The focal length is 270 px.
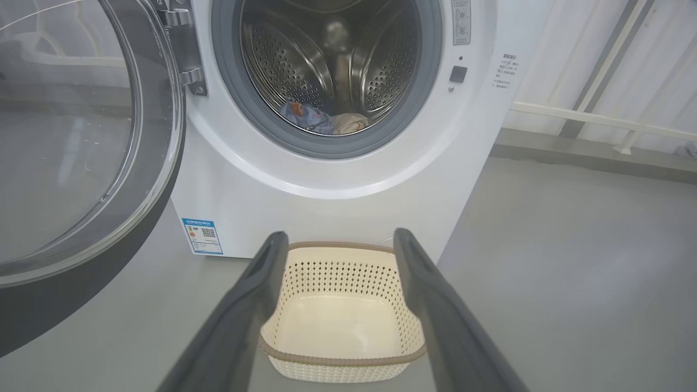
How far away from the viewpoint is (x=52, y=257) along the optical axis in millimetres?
177

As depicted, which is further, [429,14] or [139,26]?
[429,14]

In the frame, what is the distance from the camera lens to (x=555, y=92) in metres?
1.238

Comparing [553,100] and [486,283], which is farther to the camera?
[553,100]

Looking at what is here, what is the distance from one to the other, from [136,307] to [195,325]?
13.4 cm

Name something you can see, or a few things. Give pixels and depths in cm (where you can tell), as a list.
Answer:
- open door (81, 164)
- clothes (322, 120): 55.1 cm
- basket (341, 316): 55.1 cm

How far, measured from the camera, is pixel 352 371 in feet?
1.207

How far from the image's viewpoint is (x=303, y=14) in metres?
0.600

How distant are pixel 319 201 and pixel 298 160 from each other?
89 millimetres

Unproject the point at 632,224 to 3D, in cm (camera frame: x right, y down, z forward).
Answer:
(106.4, 11.7, 94.4)

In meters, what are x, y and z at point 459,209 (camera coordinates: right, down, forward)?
(0.221, 0.034, 0.523)

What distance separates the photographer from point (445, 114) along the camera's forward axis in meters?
0.425

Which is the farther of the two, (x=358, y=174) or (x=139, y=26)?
(x=358, y=174)

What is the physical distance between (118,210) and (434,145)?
16.96 inches

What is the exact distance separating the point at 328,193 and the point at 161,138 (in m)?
0.293

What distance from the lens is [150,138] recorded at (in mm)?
271

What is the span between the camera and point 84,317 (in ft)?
1.599

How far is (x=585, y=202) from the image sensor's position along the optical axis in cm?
104.0
